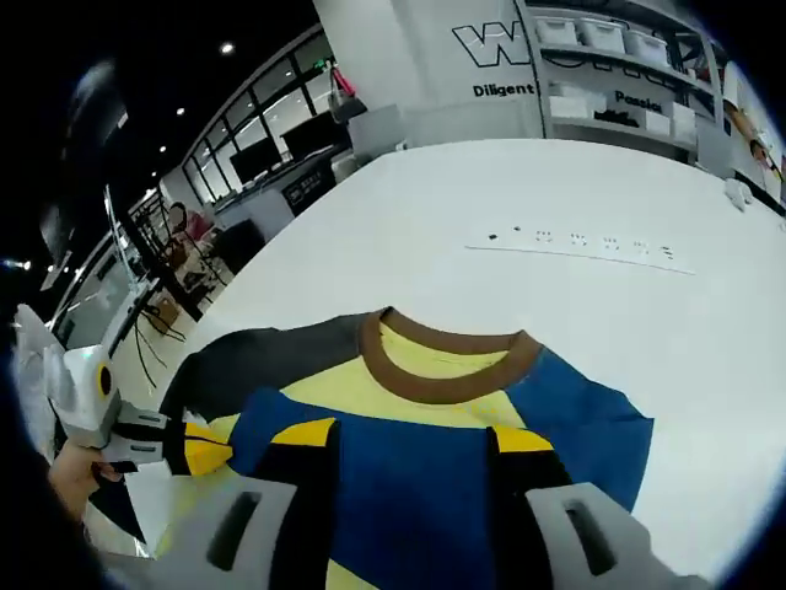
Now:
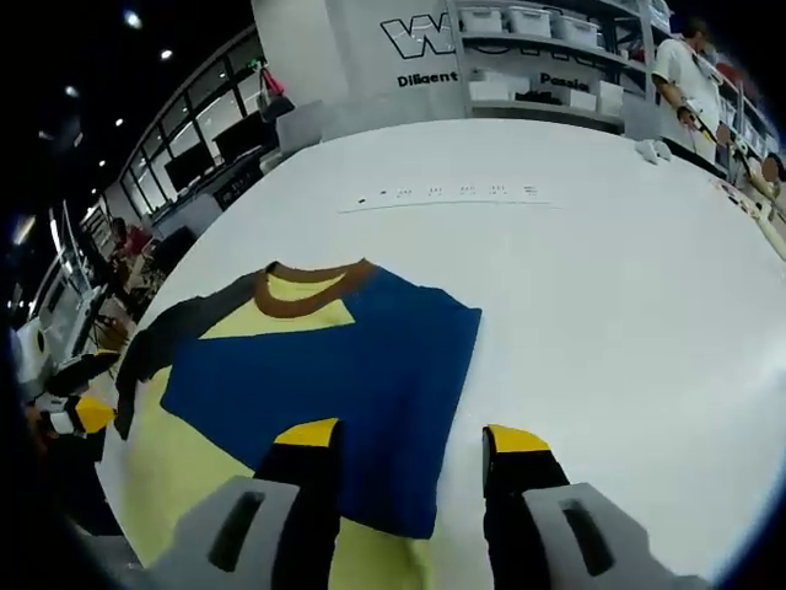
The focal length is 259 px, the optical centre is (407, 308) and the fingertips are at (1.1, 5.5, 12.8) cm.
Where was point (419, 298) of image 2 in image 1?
[600, 401]
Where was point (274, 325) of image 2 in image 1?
[399, 408]
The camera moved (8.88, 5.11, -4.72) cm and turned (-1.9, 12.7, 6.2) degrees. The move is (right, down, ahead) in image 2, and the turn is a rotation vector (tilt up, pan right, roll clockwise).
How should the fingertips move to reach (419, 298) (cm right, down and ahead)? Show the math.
Same point in image 1: (600, 401)
Lens distortion: too large to triangulate
Estimated depth ≈ 20.0 cm
Right of the camera = (x − centre x) × depth / focal length = (419 − 407) × 20.0 / 259 = 0.9 cm
Down from the camera = (y − centre y) × depth / focal length = (298 − 308) × 20.0 / 259 = -0.8 cm
From the fingertips = (right, down, depth) − fingertips = (0.9, -0.8, 20.0) − (1.1, 5.5, 12.8) = (-0.2, -6.3, 7.2) cm
Between the fingers? no
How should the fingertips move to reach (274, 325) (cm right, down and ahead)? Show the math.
Same point in image 1: (399, 408)
Lens distortion: too large to triangulate
Estimated depth ≈ 21.4 cm
Right of the camera ≈ -12.2 cm
Down from the camera ≈ 1.5 cm
From the fingertips = (right, down, depth) − fingertips = (-12.2, 1.5, 21.4) − (1.1, 5.5, 12.8) = (-13.3, -4.0, 8.6) cm
Between the fingers? no
